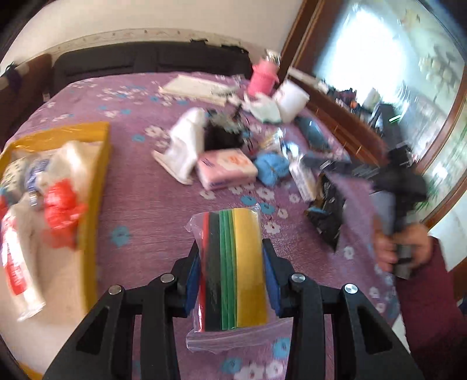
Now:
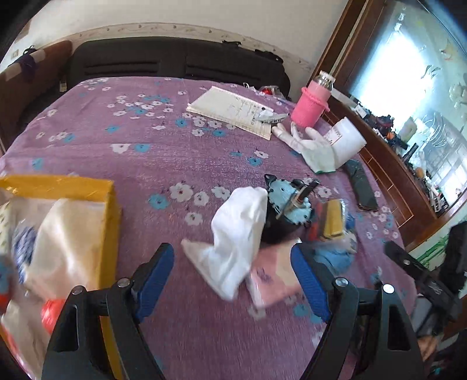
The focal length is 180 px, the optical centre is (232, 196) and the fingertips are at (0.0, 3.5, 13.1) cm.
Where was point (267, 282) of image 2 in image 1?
[210, 166]
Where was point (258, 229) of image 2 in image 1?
[198, 128]
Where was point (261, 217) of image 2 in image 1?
[199, 121]
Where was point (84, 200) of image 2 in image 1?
[86, 141]
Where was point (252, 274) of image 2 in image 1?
[200, 163]
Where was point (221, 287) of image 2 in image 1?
[177, 173]
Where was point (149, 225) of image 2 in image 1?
[131, 149]
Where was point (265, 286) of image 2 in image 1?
[208, 168]
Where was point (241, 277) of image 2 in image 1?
[190, 164]
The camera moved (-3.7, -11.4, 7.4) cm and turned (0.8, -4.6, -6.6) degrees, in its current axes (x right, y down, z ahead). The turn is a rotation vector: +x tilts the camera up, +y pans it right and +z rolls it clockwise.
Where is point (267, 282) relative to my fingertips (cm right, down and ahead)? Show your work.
Match in image 1: (210, 166)
Lens distortion: too large to triangulate
Estimated depth ≈ 14.8 cm
Right of the camera ≈ 3.2 cm
Down from the camera ≈ 7.8 cm
From the fingertips = (right, down, depth) − fingertips = (3.2, 7.8, 14.8) − (0.0, 3.5, 13.1) = (3.2, 4.3, 1.7) cm
Between the fingers? no
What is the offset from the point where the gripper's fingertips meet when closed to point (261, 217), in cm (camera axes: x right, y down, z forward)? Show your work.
Match in image 1: (199, 121)
Lens distortion: too large to triangulate
Estimated depth ≈ 14.1 cm
Right of the camera = (x − centre x) × depth ÷ focal length = (261 − 232) × 14.1 ÷ 180 = 2.3 cm
Down from the camera = (y − centre y) × depth ÷ focal length = (217 − 196) × 14.1 ÷ 180 = 1.6 cm
From the fingertips = (right, down, depth) − fingertips = (2.3, 1.6, 14.1) − (0.0, 3.5, 13.1) = (2.3, -1.9, 1.0) cm
Between the fingers? maybe
